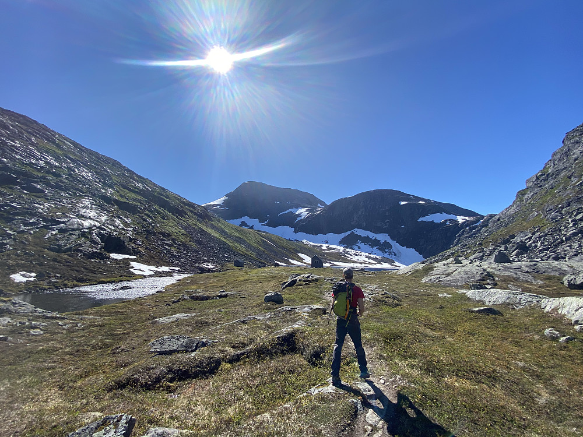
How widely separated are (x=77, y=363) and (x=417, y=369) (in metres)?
21.7

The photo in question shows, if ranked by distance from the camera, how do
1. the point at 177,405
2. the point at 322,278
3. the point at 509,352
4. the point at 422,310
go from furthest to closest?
the point at 322,278, the point at 422,310, the point at 509,352, the point at 177,405

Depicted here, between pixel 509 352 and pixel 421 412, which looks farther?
pixel 509 352

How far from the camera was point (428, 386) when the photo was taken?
37.1 feet

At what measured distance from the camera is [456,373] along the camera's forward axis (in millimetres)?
12625

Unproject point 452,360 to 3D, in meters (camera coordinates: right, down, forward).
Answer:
(9.48, 8.35, 13.85)

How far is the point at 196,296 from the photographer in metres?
41.6

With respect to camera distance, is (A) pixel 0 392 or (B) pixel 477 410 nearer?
(B) pixel 477 410

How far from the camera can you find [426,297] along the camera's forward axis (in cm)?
3731

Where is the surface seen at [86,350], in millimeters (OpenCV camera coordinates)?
(-16239, 10464, 18656)

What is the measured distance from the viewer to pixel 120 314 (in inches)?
1280

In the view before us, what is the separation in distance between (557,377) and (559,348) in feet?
17.0

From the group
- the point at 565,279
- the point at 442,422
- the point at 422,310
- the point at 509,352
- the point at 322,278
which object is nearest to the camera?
the point at 442,422

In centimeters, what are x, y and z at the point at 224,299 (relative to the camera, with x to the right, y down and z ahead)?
(-1137, 1363, 3975)

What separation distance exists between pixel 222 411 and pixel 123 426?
3540 millimetres

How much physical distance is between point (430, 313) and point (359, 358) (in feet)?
62.9

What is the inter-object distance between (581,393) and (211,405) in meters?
17.1

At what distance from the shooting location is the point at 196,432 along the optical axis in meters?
8.62

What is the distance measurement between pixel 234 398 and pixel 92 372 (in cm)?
1040

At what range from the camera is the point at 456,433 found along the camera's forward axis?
841 cm

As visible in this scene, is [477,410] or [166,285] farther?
[166,285]

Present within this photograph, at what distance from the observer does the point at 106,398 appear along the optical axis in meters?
11.2

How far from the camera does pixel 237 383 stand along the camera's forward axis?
12.3 metres
